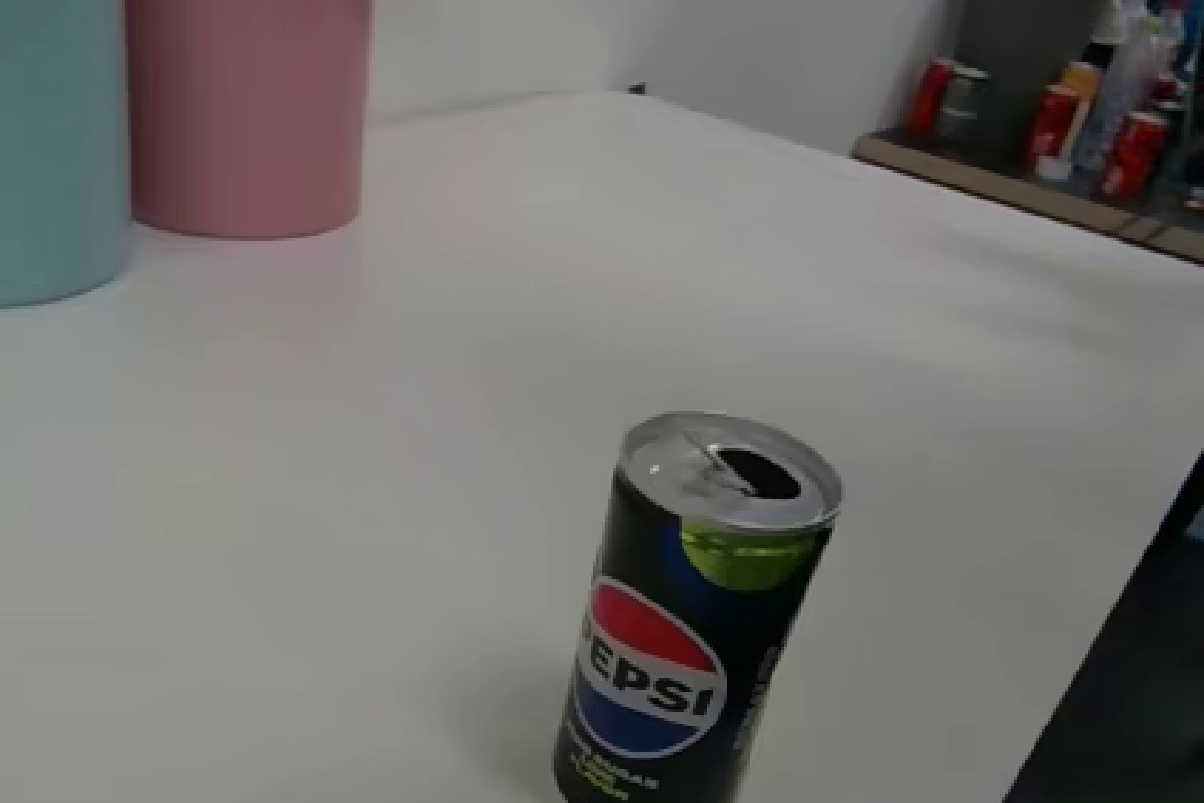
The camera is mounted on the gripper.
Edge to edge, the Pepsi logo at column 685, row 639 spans 3.8 cm.
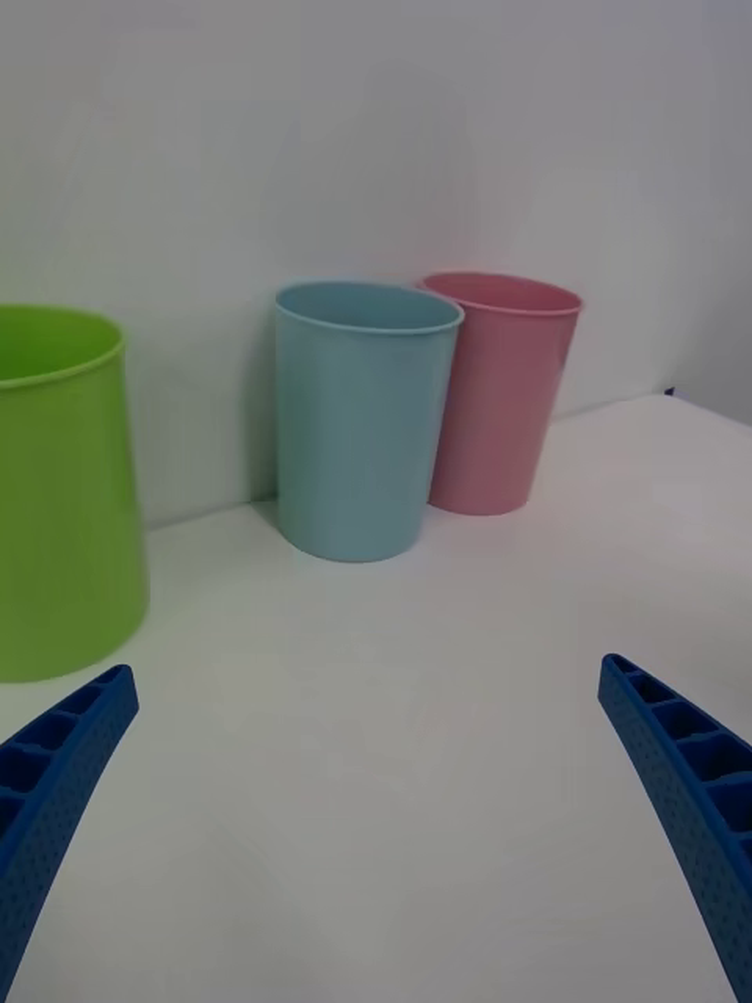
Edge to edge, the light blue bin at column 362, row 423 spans 14.8 cm.
